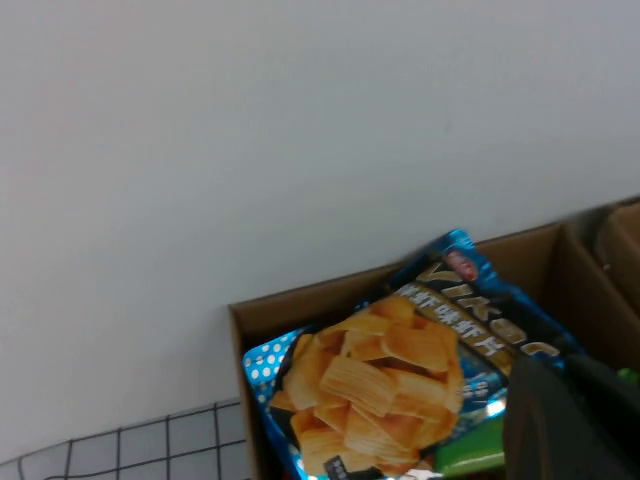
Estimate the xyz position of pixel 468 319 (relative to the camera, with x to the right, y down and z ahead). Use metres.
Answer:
(0.119, 0.056, 0.476)

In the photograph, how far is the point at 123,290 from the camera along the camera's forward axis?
48.3cm

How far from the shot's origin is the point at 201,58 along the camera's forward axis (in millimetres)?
357

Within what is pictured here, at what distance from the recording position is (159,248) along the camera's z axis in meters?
0.46

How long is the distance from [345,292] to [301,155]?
16.3 centimetres

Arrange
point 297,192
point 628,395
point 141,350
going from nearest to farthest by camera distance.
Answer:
point 628,395
point 297,192
point 141,350

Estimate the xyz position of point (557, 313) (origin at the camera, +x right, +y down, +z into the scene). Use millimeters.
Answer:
(234, 63, 590)

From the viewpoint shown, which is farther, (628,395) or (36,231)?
(36,231)

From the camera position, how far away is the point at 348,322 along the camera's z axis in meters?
0.47

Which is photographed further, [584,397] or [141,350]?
[141,350]

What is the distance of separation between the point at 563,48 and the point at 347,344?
258mm

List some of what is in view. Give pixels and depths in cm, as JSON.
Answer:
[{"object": "green bag", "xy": [465, 455], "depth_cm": 41.9}, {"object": "chip bag", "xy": [400, 371], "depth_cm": 44.0}]

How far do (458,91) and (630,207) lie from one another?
0.684ft

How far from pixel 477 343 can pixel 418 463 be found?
10.1 cm

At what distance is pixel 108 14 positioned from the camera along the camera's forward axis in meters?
0.33

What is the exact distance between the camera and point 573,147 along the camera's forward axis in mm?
492

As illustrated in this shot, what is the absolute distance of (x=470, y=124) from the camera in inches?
17.59

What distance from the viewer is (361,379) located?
0.44 meters
